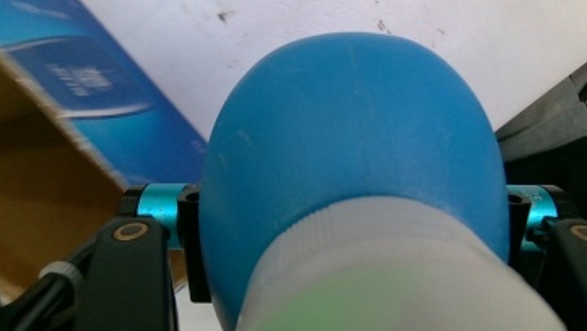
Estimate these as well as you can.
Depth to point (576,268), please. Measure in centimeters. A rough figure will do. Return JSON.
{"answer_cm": 7}
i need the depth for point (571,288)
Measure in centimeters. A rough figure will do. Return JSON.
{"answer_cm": 7}
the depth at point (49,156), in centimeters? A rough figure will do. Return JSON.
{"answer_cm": 29}
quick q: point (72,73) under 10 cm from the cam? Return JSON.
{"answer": false}
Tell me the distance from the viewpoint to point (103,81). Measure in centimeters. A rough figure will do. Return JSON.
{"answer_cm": 23}
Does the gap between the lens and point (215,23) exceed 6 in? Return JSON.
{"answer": true}
